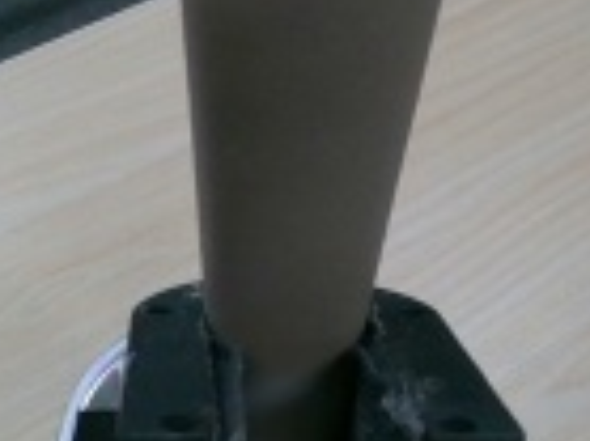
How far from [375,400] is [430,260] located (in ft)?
1.233

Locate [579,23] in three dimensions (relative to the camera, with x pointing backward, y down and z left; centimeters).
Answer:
(-58.6, -11.8, -16.9)

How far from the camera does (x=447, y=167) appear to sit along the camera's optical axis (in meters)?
0.504

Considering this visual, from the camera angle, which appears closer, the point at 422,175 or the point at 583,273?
the point at 583,273

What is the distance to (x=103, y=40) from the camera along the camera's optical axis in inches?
21.97

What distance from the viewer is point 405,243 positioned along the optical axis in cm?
46.8

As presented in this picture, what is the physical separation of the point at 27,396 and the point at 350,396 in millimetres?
331

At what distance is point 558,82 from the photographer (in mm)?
551

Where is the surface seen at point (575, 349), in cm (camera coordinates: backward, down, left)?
(-43.5, 6.0, -12.8)

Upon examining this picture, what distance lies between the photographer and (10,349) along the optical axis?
417 mm

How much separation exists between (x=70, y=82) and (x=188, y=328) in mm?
463

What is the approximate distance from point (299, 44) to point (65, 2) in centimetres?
164.2

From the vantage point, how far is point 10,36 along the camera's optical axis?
61.29 inches

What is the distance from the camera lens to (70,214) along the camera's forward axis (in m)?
0.470

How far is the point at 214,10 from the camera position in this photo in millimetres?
68

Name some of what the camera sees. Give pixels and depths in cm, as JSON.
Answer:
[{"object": "handle", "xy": [324, 61], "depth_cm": 7.0}]

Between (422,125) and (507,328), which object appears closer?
(507,328)

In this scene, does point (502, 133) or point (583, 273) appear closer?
point (583, 273)
